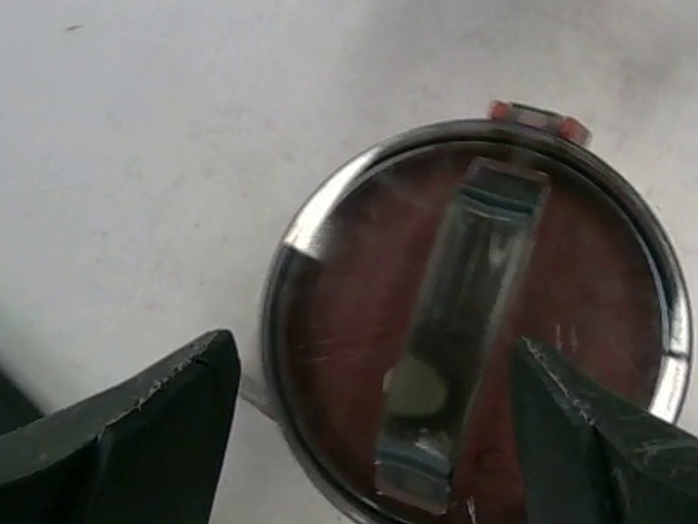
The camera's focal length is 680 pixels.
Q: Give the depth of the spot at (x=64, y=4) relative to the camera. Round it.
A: 0.46m
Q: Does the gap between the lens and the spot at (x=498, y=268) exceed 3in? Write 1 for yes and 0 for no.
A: 1
